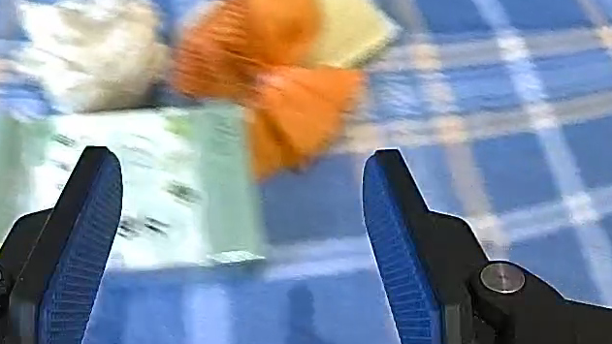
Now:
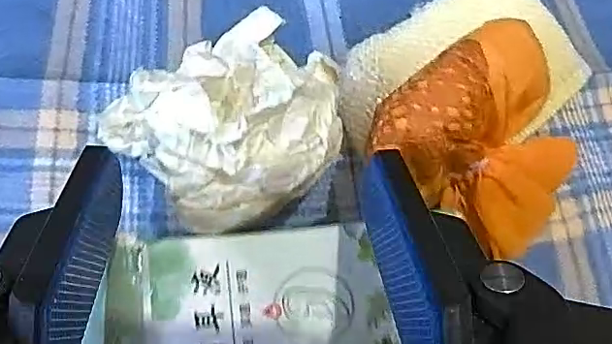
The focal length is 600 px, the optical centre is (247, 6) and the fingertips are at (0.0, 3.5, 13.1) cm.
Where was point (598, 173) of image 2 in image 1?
[403, 106]
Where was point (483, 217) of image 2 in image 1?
[276, 120]
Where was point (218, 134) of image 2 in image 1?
[69, 38]
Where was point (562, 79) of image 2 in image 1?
[357, 29]
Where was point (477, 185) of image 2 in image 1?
[267, 95]
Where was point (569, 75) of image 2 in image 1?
[369, 27]
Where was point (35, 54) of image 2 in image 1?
out of view
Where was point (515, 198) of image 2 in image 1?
[300, 107]
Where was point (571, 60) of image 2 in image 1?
[373, 17]
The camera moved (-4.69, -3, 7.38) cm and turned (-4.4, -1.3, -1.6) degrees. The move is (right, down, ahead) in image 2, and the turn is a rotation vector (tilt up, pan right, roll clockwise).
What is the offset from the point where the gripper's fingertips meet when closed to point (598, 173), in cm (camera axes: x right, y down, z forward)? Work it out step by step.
Same point in image 1: (403, 106)
Lens distortion: too large to triangulate
Depth: about 17.0 cm
Right of the camera: about 11.8 cm
Down from the camera: about 5.6 cm
Offset = (right, down, depth) - fingertips = (11.8, 5.6, 17.0) - (0.0, 3.5, 13.1) = (11.8, 2.1, 3.9) cm
Between the fingers? no
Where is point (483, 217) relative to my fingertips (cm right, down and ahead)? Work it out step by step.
Same point in image 1: (276, 120)
Lens distortion: too large to triangulate
Depth: about 13.8 cm
Right of the camera: about 6.0 cm
Down from the camera: about 5.4 cm
Offset = (right, down, depth) - fingertips = (6.0, 5.4, 13.8) - (0.0, 3.5, 13.1) = (6.0, 1.9, 0.7) cm
Between the fingers? no
